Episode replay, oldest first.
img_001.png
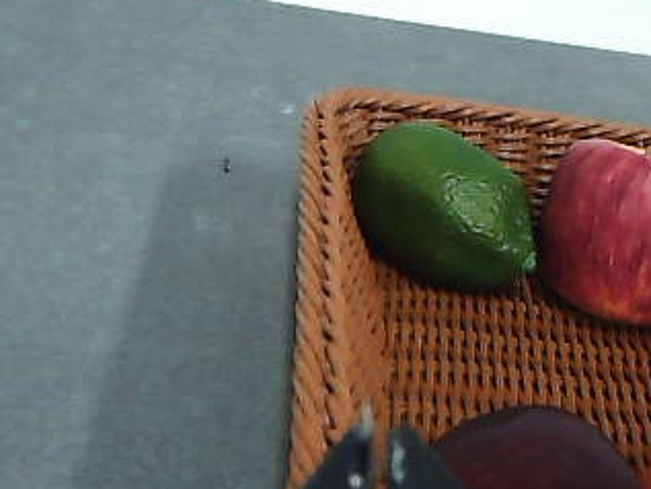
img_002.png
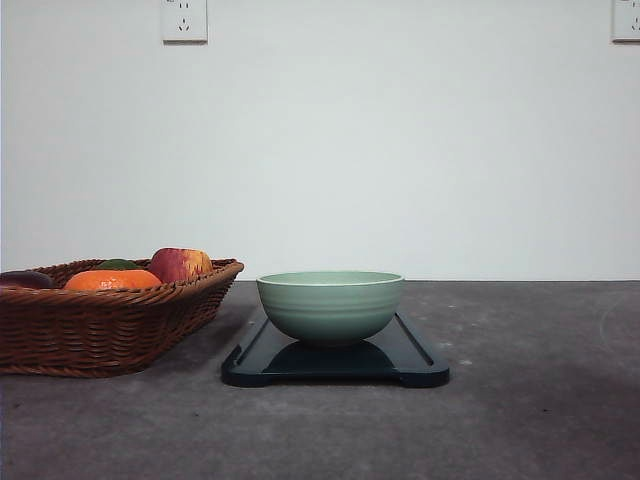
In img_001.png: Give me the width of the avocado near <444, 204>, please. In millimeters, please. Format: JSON {"value_mm": 58}
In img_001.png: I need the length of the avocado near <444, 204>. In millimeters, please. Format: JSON {"value_mm": 82}
